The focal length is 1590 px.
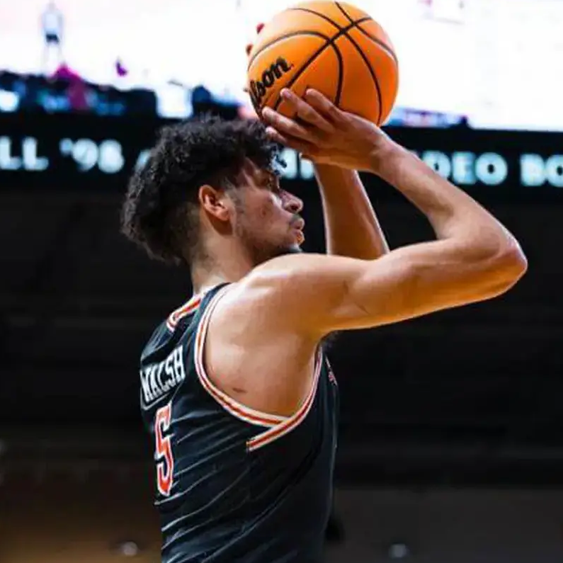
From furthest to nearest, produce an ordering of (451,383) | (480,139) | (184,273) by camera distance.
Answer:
(451,383), (184,273), (480,139)

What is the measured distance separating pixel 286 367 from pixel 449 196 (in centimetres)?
43

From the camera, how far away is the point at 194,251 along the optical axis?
10.4ft

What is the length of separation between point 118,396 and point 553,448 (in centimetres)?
417

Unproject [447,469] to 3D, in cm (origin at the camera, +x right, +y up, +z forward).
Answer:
(153, -173, 1468)

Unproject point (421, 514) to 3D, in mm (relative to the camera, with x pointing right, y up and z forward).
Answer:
(1291, -2146, 14649)

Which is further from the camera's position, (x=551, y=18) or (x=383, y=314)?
(x=551, y=18)

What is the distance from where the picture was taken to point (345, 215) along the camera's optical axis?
346cm

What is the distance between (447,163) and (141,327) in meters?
3.95

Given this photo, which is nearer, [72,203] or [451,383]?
[72,203]

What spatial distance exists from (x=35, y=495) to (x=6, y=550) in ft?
1.86

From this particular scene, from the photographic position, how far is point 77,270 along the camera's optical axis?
9.86 m

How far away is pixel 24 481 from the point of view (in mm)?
14136

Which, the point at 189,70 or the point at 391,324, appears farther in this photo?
the point at 391,324

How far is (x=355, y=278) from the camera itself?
2.89 metres

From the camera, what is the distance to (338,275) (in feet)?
9.49

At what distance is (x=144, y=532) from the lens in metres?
14.1

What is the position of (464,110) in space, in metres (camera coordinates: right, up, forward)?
(0.89, 0.82, 7.68)

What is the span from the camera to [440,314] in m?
10.4

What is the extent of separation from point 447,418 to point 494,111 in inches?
242

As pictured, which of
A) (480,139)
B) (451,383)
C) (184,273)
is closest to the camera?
(480,139)

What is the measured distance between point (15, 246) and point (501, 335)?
3.60 m

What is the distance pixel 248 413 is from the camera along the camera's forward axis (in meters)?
2.89
